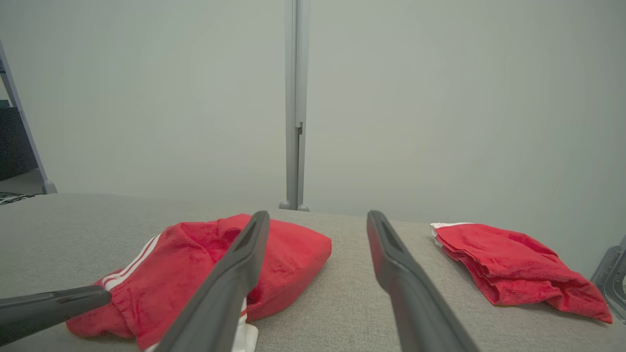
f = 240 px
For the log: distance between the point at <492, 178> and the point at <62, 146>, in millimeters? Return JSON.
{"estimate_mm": 1446}
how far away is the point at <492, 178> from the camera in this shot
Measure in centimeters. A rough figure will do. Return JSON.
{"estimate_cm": 65}
